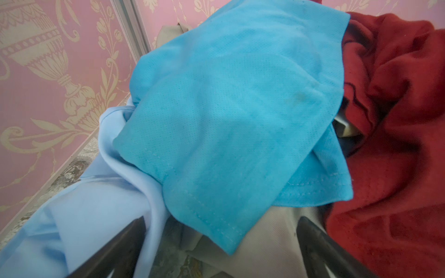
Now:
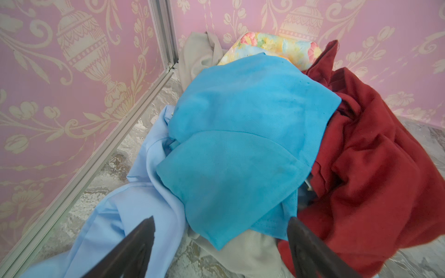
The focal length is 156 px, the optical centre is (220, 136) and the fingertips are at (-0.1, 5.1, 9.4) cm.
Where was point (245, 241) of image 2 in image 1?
[272, 227]
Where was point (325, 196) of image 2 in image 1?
[373, 133]
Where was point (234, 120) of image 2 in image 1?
[216, 46]
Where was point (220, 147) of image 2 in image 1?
[202, 82]
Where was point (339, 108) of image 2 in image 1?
[347, 34]
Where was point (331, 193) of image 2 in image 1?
[383, 122]
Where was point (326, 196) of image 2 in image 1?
[375, 131]
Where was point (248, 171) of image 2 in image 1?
[252, 106]
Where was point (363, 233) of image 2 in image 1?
out of view
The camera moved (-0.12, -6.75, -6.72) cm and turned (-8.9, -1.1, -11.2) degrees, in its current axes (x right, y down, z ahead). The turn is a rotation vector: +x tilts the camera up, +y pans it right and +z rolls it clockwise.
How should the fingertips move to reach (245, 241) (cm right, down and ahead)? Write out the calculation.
Match in image 1: (272, 227)
Lens distortion: small, but non-square pixels can throw off triangulation
Depth ≈ 18.9 cm
Right of the camera ≈ 3.0 cm
Down from the camera ≈ 11.9 cm
Offset = (right, down, depth) - fingertips = (3.0, 11.9, 18.9) - (-0.1, 5.1, 9.4) = (3.1, 6.8, 9.5) cm
Between the fingers? no
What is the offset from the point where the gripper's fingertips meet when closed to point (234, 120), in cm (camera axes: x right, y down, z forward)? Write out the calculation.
Match in image 1: (216, 46)
Lens distortion: small
Corrected for the turn = (216, 46) rotated by (8.9, 1.1, 11.2) degrees = (241, 12)
Parallax in y = 12 - 120 = -108 px
Pixels from centre = 12 - 136 = -124 px
Depth = (focal length × move down - pixels from centre × move ahead) / parallax = (156 × (-6.75) - (-124) × (-6.72)) / (-108) = (-1053 - 833.28) / (-108) = -1886.28 / (-108) = 17.5 cm
Right of the camera ≈ 1.5 cm
Down from the camera ≈ -1.6 cm
Offset = (right, down, depth) - fingertips = (1.5, -1.6, 17.5) - (-0.1, 5.1, 9.4) = (1.6, -6.7, 8.1) cm
Between the fingers? no
